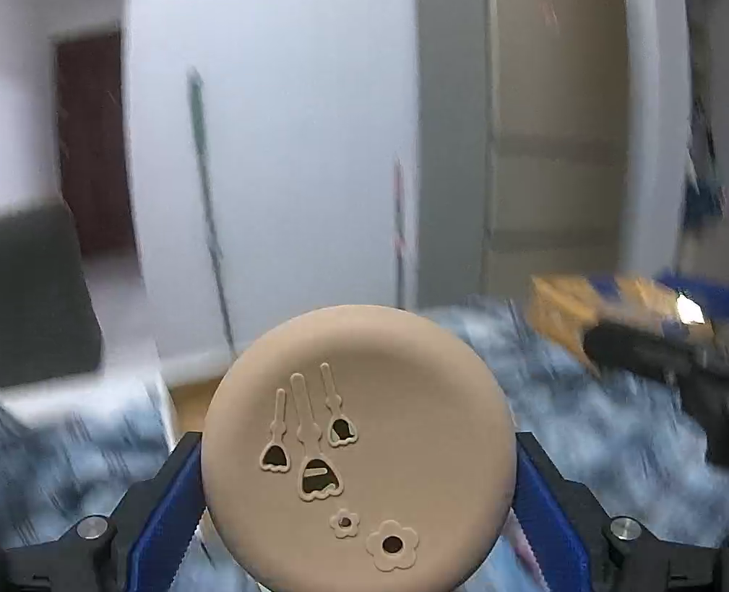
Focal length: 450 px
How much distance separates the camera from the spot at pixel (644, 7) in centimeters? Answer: It's 111.1 cm away.
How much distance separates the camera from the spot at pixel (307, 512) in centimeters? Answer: It's 9.8 cm away.
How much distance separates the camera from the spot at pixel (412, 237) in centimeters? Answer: It's 159.0 cm away.
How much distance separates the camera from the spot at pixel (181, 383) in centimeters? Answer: It's 36.7 cm away.
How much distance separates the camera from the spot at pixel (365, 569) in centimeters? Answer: It's 9.1 cm away.
